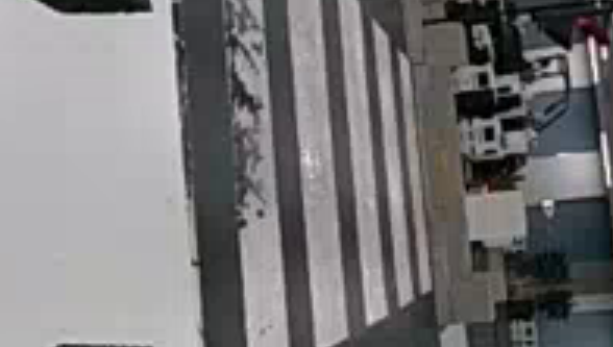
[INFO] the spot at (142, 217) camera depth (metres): 0.68
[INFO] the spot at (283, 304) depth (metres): 2.96
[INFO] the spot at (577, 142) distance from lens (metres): 14.62
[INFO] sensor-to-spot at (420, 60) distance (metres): 6.77
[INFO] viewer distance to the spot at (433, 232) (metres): 6.78
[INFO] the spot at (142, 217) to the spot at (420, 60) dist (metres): 6.35
